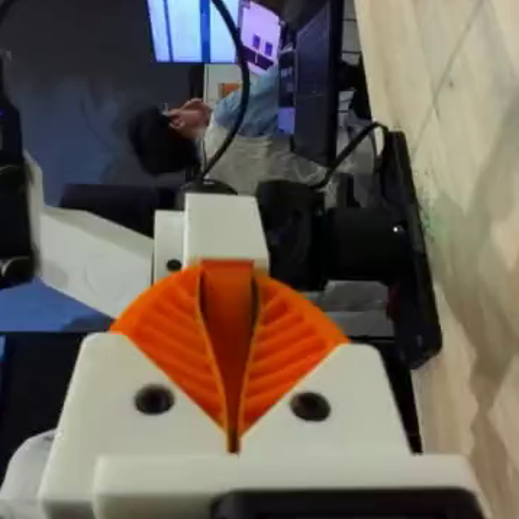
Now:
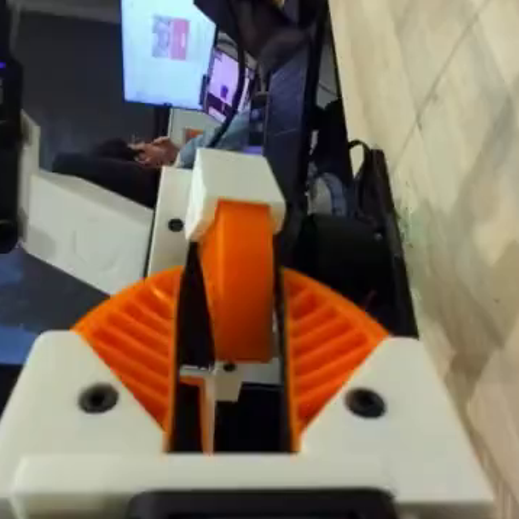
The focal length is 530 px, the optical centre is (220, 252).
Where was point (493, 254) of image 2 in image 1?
[510, 255]
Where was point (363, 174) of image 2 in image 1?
[384, 159]
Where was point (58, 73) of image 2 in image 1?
[88, 40]
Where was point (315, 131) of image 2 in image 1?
[346, 92]
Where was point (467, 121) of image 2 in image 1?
[481, 112]
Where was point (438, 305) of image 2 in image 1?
[460, 304]
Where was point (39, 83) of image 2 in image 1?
[71, 53]
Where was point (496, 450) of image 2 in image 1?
[513, 454]
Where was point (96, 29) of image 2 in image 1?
out of view
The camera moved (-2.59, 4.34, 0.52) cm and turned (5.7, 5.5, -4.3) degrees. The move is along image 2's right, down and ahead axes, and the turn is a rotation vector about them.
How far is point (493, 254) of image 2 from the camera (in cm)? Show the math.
Same point in image 1: (510, 255)
Lens distortion: small
Corrected for the turn = (510, 255) rotated by (-5.7, -5.5, 4.3) degrees = (446, 326)
Parallax in y = 326 - 254 = 72 px
Pixels from centre = 326 - 252 = 74 px
Depth = (focal length · move down - pixels from centre · move ahead) / parallax = (530 · 4.34 - 74 · 0.52) / 72 = (2300.2 - 38.48) / 72 = 2261.72 / 72 = 31.4 cm
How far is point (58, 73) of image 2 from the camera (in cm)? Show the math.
Same point in image 1: (88, 40)
Lens distortion: small
Corrected for the turn = (88, 40) rotated by (-5.7, -5.5, 4.3) degrees = (53, 83)
Parallax in y = 83 - 73 = 10 px
Pixels from centre = 83 - 252 = -169 px
Depth = (focal length · move down - pixels from centre · move ahead) / parallax = (530 · 4.34 - (-169) · 0.52) / 10 = (2300.2 - (-87.88)) / 10 = 2388.08 / 10 = 238.8 cm
